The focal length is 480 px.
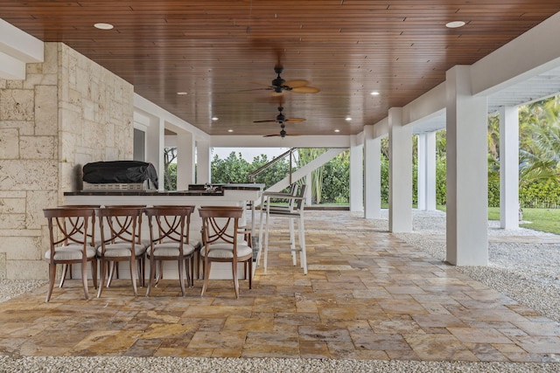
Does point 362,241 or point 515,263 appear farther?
point 362,241

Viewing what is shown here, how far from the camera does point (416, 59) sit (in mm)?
6430

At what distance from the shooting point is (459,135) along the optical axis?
688 cm

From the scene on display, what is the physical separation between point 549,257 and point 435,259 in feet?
6.03

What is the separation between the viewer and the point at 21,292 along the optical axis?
5.20 metres

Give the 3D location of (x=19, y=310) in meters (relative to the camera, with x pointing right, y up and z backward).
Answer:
(-2.44, -1.17, -4.46)

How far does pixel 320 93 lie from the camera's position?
8.96 meters

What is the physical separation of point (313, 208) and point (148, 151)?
9281 millimetres

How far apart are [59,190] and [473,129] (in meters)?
5.67

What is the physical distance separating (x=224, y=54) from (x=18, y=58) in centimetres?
242

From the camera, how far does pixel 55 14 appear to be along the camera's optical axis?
15.4 feet

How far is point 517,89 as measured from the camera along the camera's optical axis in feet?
29.7

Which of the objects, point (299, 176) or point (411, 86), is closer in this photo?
point (411, 86)

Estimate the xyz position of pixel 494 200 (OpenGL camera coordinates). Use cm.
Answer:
(805, -52, -1781)

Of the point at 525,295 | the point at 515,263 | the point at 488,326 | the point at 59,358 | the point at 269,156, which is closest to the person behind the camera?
the point at 59,358

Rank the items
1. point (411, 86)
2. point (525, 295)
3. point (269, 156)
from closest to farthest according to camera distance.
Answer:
point (525, 295)
point (411, 86)
point (269, 156)

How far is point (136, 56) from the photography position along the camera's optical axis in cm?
625

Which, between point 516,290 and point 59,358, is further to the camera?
point 516,290

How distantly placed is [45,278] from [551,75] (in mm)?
8070

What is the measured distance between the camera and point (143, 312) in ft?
14.5

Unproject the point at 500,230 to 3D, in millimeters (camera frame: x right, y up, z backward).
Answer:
(5203, -1030, -11195)

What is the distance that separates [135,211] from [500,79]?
459 cm

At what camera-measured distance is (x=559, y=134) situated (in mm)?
12141
